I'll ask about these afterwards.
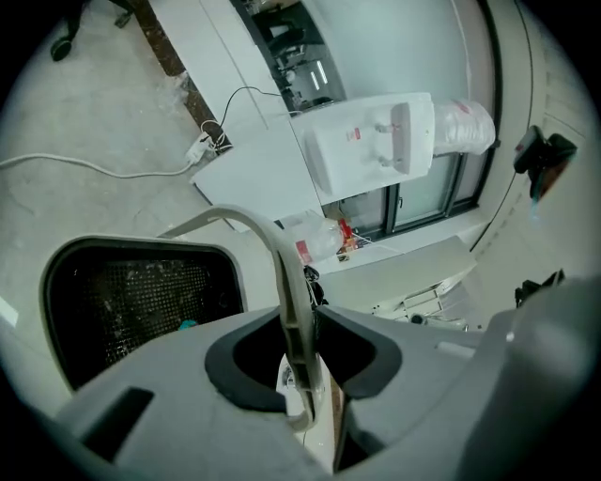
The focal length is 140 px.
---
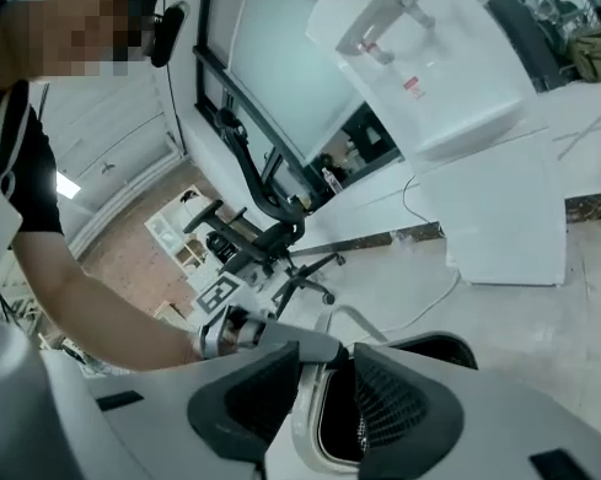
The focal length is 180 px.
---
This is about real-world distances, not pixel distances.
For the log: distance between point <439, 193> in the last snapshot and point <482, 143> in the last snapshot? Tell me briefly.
About 15.1 centimeters apart.

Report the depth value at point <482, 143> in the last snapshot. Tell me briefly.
Close to 22.2 centimeters.

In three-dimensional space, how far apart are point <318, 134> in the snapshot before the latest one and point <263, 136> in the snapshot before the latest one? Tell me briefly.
roughly 14.7 centimeters

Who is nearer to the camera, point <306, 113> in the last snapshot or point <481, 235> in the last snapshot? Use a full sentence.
It looks like point <481, 235> in the last snapshot is nearer.

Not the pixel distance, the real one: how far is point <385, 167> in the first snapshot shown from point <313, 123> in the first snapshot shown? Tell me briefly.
They're about 28.3 centimeters apart.

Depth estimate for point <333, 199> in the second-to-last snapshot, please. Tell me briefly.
49.7 centimeters from the camera.

